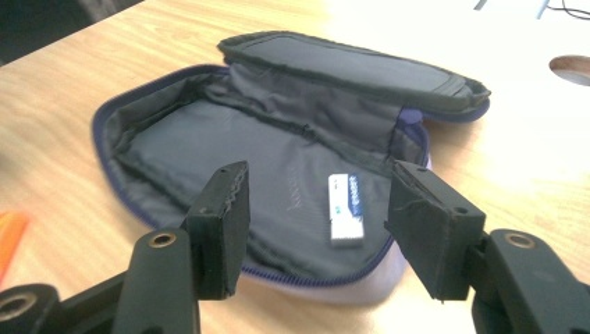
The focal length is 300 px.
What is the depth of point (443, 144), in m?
0.217
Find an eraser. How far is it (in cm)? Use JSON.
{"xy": [345, 209], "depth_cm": 16.9}
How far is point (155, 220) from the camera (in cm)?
15.3
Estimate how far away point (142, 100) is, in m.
0.227
